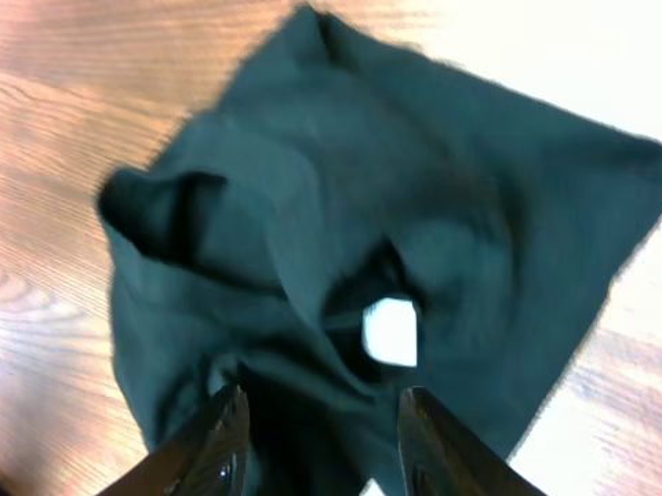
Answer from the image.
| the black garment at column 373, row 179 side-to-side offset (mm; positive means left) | -20 |
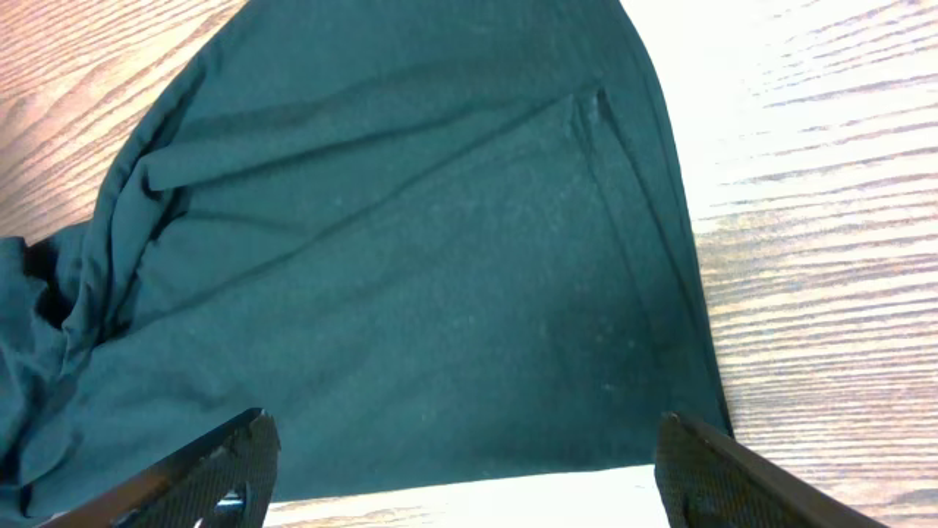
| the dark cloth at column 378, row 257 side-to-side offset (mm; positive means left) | +47 |
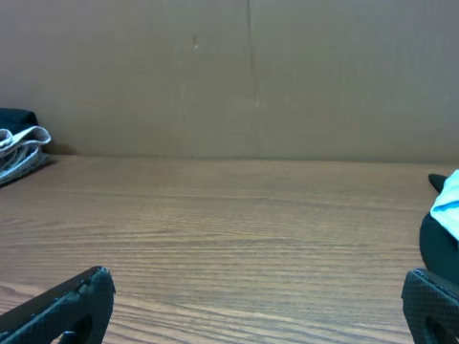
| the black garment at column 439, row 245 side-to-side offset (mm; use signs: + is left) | -214 |
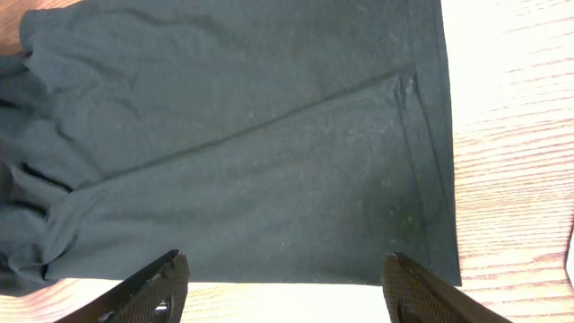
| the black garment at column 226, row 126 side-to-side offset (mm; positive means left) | +59 |
